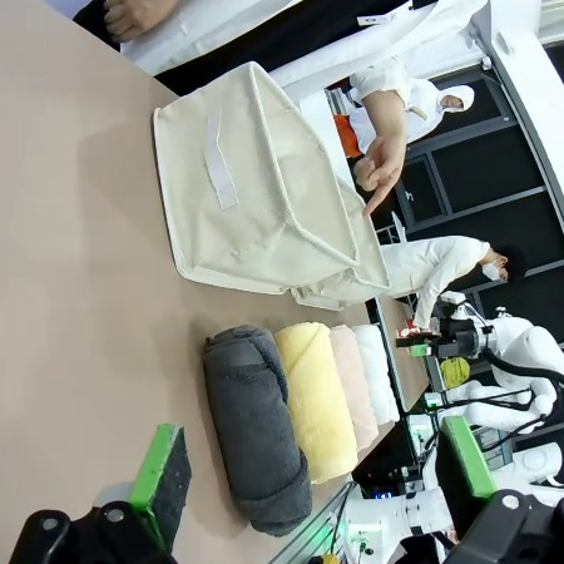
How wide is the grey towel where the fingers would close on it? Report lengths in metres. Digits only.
0.074
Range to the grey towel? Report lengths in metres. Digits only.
0.414
